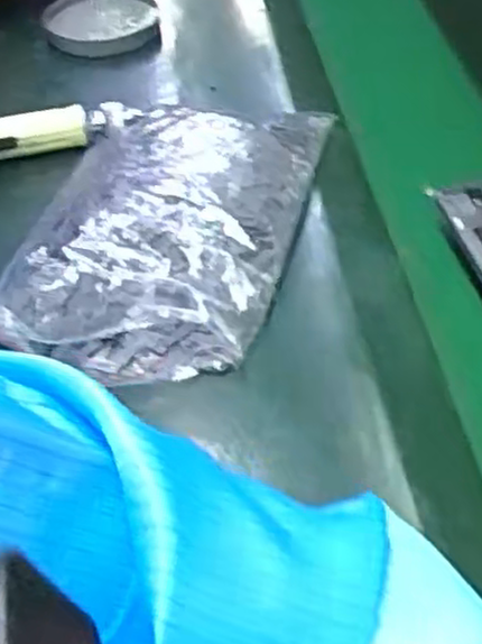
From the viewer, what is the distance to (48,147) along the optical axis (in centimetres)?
67.1

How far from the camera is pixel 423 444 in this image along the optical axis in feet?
1.60

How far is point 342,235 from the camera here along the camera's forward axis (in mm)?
596

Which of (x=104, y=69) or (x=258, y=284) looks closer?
(x=258, y=284)

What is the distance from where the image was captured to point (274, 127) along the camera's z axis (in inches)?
25.08

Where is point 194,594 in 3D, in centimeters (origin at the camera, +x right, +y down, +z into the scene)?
(-1.2, 6.8, 22.7)

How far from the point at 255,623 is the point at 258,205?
38.2cm

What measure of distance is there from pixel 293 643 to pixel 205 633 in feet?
0.09

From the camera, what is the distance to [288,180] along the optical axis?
1.983ft

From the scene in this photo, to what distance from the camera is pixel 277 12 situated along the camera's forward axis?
1031 millimetres

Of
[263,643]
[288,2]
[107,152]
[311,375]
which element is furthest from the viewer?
[288,2]

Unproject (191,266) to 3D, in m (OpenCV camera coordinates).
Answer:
(-0.032, -0.037, 0.547)

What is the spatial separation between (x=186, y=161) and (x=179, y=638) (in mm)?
430

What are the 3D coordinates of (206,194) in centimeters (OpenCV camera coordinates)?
(-2.4, -8.8, 57.8)

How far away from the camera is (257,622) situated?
23.2 centimetres

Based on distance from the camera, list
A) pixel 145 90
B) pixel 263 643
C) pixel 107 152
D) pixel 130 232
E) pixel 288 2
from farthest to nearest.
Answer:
pixel 288 2 > pixel 145 90 > pixel 107 152 > pixel 130 232 > pixel 263 643

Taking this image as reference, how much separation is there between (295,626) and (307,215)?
389mm

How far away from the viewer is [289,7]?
1.02 meters

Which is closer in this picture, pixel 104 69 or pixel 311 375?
pixel 311 375

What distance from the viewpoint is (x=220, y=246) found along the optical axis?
55.5cm

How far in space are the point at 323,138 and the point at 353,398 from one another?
23.6 centimetres

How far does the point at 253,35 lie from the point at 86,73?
16.9 centimetres
